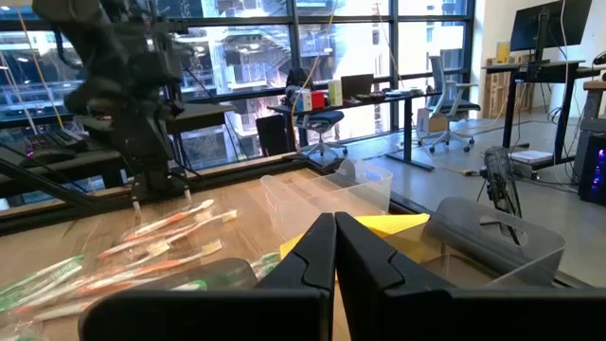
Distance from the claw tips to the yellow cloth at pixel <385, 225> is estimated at 33.4 centimeters.
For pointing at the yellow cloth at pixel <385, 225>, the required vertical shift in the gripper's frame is down.
